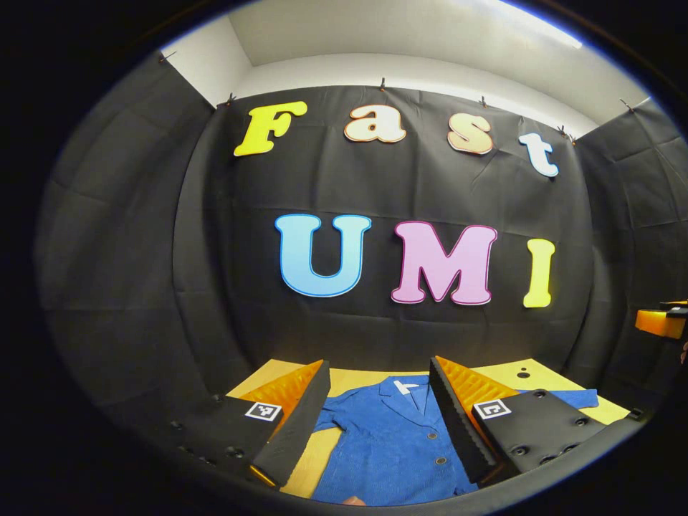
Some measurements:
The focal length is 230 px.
Operator: Checking: how far is the wooden table at pixel <527, 374> from my camera right now, in inches?
Robot: Close to 21.4 inches.
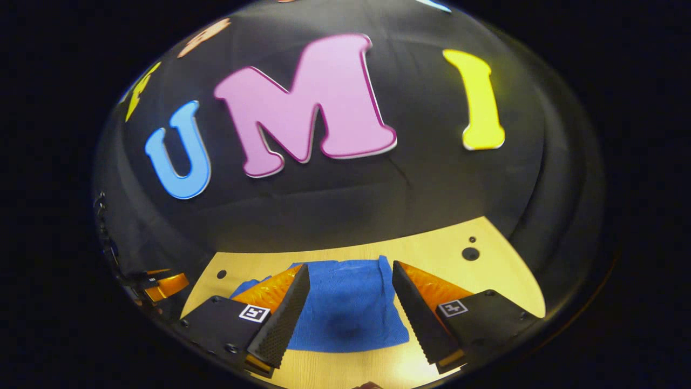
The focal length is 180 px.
Operator: Checking: how far is pixel <381, 252> from my camera right now, in inches?
Robot: Close to 18.5 inches.
